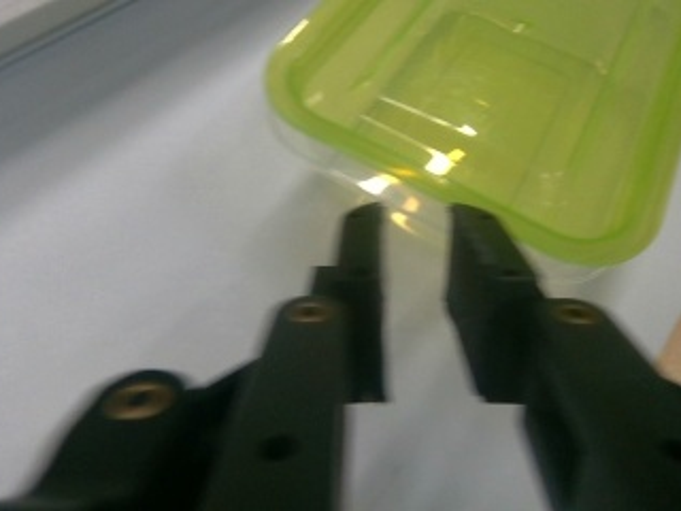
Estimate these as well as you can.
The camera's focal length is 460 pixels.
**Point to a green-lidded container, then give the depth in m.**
(499, 118), 0.184 m

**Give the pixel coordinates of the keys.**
Not in this picture

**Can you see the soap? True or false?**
False

